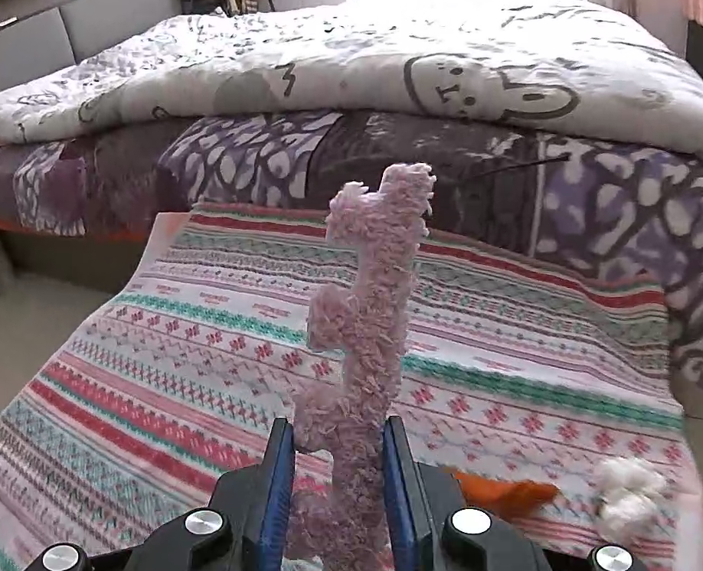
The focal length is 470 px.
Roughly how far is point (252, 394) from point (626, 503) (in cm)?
29.5

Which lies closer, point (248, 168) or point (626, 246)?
point (626, 246)

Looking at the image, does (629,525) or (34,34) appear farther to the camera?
(34,34)

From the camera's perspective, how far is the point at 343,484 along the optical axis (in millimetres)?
108

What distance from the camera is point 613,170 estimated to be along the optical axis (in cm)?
42.7

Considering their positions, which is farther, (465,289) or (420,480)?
(465,289)

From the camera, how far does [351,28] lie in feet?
3.686

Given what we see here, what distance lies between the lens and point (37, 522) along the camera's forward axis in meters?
0.296

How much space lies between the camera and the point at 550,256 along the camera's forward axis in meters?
0.468

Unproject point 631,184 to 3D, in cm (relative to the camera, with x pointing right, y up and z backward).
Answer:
(28.7, 10.8, -41.7)

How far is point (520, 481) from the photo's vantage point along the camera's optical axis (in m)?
0.288

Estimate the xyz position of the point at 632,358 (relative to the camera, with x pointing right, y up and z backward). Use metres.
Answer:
(0.255, -0.062, -0.372)

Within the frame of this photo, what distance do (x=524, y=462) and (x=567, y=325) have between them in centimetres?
14.9

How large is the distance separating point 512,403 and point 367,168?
0.313 meters

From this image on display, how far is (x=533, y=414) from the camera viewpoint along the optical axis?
0.323 metres

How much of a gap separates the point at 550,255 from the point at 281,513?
0.450 meters

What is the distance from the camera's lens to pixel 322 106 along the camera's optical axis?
618 mm
